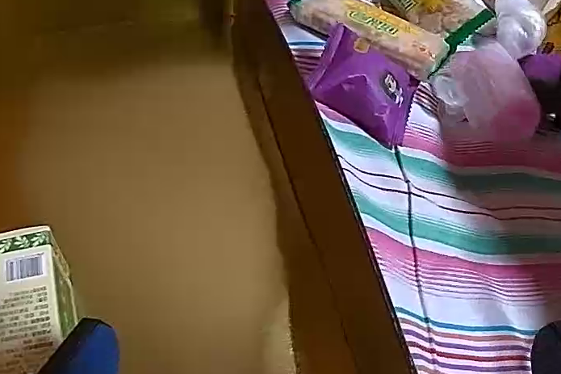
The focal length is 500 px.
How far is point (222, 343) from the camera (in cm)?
19.4
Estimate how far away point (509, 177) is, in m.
0.288
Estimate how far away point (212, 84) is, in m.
0.282
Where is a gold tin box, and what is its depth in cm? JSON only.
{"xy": [127, 105], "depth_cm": 25.9}
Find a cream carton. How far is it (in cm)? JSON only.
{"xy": [28, 298], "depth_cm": 14.7}
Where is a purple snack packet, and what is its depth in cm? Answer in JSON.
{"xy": [356, 80], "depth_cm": 26.4}
